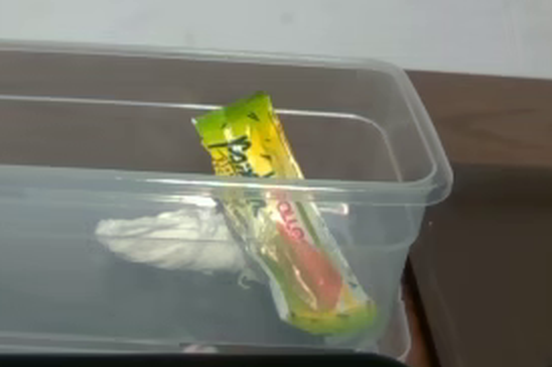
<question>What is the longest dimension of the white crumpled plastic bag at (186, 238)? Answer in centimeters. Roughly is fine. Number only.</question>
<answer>5</answer>
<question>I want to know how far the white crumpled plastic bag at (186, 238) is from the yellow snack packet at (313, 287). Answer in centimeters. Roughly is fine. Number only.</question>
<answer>6</answer>
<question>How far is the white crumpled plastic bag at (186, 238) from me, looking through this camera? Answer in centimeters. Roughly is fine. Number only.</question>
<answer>27</answer>
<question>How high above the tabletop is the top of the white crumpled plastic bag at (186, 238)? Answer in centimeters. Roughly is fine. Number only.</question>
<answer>9</answer>
